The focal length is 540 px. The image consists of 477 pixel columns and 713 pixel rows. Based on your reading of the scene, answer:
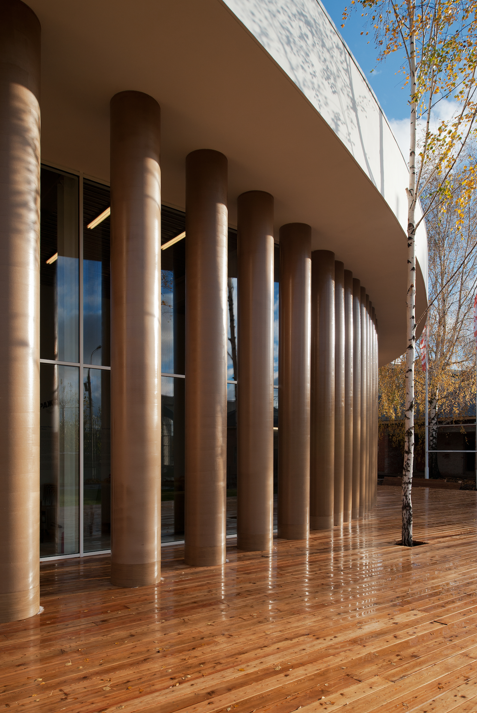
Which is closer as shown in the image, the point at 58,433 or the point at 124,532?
the point at 124,532

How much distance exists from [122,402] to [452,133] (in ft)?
25.2

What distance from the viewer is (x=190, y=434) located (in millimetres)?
8177

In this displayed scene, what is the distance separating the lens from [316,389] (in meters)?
12.1

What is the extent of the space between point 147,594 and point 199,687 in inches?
99.6

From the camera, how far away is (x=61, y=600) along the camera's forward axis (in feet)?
20.0

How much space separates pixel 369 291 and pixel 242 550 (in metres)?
9.90

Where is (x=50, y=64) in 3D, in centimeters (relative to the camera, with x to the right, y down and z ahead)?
(-219, -339, 629)

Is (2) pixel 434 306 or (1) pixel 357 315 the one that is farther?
(2) pixel 434 306

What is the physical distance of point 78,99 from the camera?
699 centimetres

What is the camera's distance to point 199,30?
5.73 metres

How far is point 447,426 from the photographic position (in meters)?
31.4

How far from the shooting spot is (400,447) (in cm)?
3415

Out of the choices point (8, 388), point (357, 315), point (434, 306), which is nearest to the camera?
point (8, 388)

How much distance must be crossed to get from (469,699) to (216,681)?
71.1 inches

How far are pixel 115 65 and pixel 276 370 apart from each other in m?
7.07

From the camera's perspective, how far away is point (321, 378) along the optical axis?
39.6 ft

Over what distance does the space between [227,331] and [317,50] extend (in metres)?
4.66

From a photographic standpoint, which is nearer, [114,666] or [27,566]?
[114,666]

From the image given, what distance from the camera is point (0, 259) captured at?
5437 millimetres

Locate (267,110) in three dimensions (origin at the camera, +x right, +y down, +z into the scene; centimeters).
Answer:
(38, -324, 714)

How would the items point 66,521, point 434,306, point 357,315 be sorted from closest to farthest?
1. point 66,521
2. point 357,315
3. point 434,306

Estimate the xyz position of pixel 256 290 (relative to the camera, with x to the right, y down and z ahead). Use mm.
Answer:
(311, -1147, 9504)
